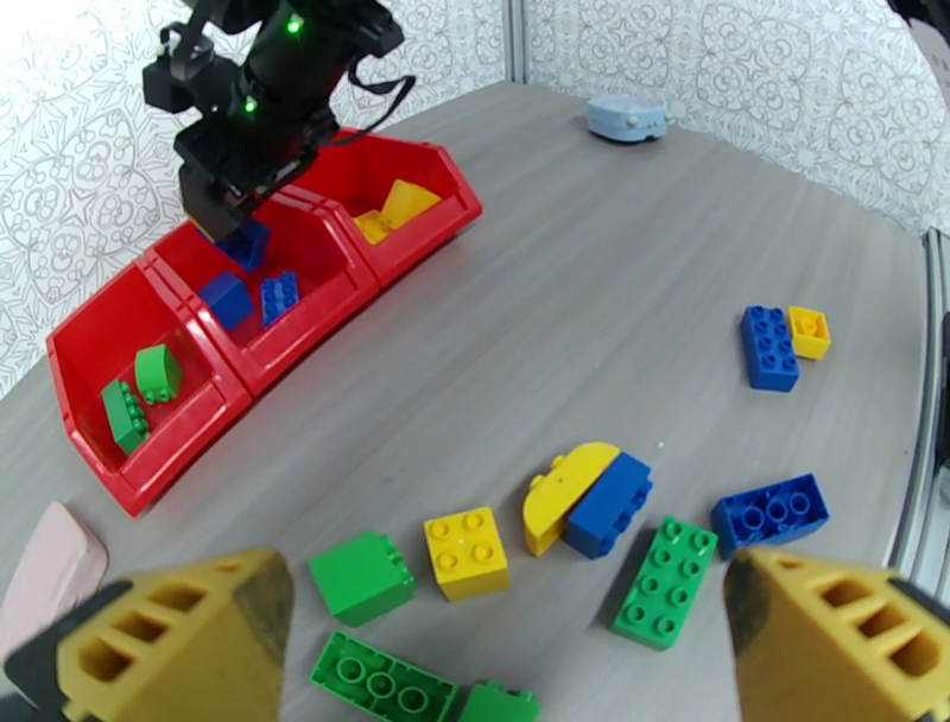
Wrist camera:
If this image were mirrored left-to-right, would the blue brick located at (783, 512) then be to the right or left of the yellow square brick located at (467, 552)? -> left
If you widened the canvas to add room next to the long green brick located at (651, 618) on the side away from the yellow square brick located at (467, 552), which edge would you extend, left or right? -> right
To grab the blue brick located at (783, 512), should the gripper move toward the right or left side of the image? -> right
